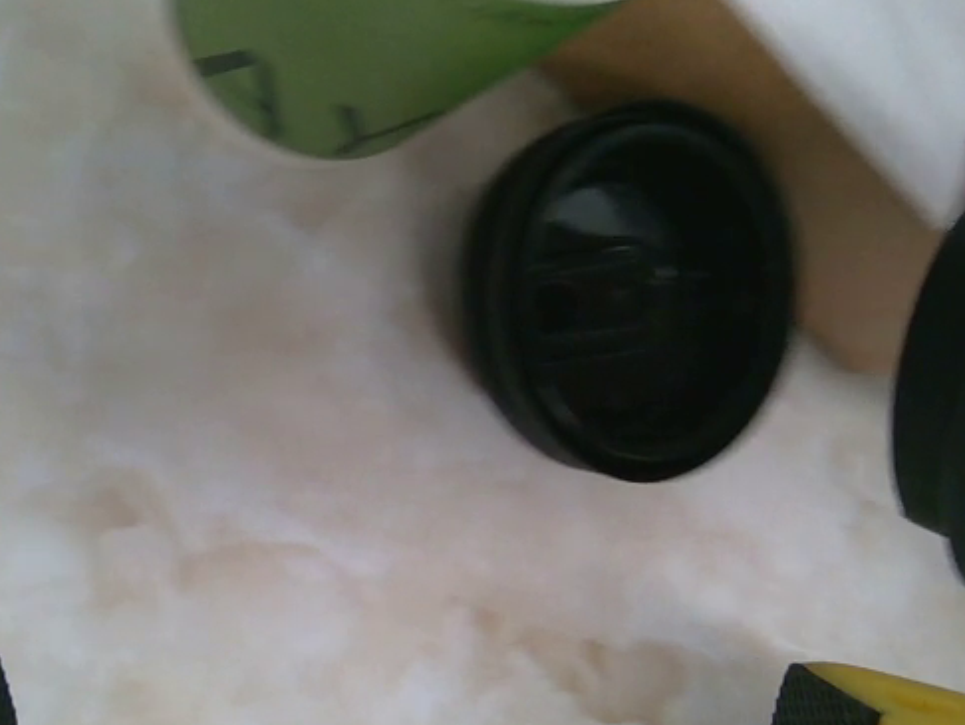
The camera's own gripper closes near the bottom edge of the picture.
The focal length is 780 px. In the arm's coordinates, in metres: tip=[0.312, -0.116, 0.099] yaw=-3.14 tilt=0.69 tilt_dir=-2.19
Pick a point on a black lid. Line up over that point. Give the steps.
Black lid: at (632, 287)
Going straight down, the gripper lands at: (218, 596)
Gap right in the image ≈ 0.098 m
Gap up in the image ≈ 0.076 m
Image right, in the arm's axes = (cos(yaw), sin(yaw)) = (cos(-3.14), sin(-3.14)) = (-1.000, -0.002)
Image up, in the arm's axes = (-sin(yaw), cos(yaw)) = (0.002, -1.000)
Move = gap right × image right + gap up × image up = 0.098 × (-1.000, -0.002) + 0.076 × (0.002, -1.000) = (-0.098, -0.076) m
Goal = tip + move = (0.312, -0.116) + (-0.098, -0.076) = (0.214, -0.192) m
Length of the move = √((-0.098)² + (-0.076)²) = 0.124 m
Lined up before the move (within 0.02 m)? 0.124 ≥ 0.02, so no
